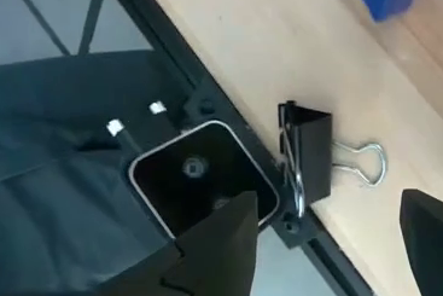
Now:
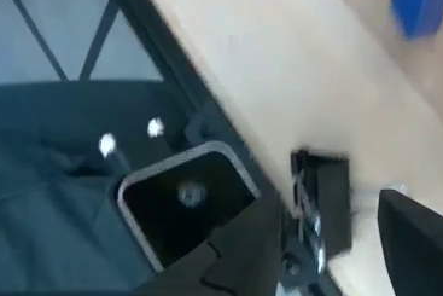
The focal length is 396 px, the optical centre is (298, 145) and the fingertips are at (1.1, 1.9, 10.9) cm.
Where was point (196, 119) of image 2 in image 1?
[194, 96]
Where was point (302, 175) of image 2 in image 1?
[287, 127]
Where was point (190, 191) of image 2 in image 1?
[194, 164]
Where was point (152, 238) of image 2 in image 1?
[163, 211]
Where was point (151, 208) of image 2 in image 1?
[160, 182]
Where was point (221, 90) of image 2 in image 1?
[211, 61]
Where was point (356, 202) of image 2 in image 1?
[337, 154]
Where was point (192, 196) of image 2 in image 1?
[196, 169]
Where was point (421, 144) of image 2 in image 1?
[398, 107]
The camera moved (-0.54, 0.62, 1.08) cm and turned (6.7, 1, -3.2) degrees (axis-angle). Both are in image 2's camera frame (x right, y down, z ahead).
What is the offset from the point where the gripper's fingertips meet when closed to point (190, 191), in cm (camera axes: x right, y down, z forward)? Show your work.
Match in image 1: (194, 164)
Lens distortion: small
Without the rotation = (194, 164) rotated by (-6.7, -1, 3.2) degrees = (183, 205)
Shift in y = 205 - 191 = 14 px
Pixels from centre = 205 - 145 = 60 px
Depth = (focal length * move down - pixels from centre * move ahead) / shift = (396 * 0.62 - 60 * 1.08) / 14 = (245.52 - 64.8) / 14 = 180.72 / 14 = 12.9 cm
Right of the camera = (x - centre x) * depth / focal length = (190 - 298) * 12.9 / 396 = -3.5 cm
Down from the camera = (y - centre y) * depth / focal length = (191 - 145) * 12.9 / 396 = 1.5 cm
Offset = (right, down, depth) - fingertips = (-3.5, 1.5, 12.9) - (1.1, 1.9, 10.9) = (-4.6, -0.4, 2.0) cm
Between the fingers? no
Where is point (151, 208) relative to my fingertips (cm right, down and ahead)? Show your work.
Match in image 1: (160, 182)
Lens distortion: small
Without the rotation = (160, 182) rotated by (-6.7, -1, 3.2) degrees = (147, 222)
Shift in y = 222 - 208 = 14 px
Pixels from centre = 222 - 145 = 77 px
Depth = (focal length * move down - pixels from centre * move ahead) / shift = (396 * 0.62 - 77 * 1.08) / 14 = (245.52 - 83.16) / 14 = 162.36 / 14 = 11.6 cm
Right of the camera = (x - centre x) * depth / focal length = (151 - 298) * 11.6 / 396 = -4.3 cm
Down from the camera = (y - centre y) * depth / focal length = (208 - 145) * 11.6 / 396 = 1.8 cm
Offset = (right, down, depth) - fingertips = (-4.3, 1.8, 11.6) - (1.1, 1.9, 10.9) = (-5.4, -0.1, 0.7) cm
Between the fingers? no
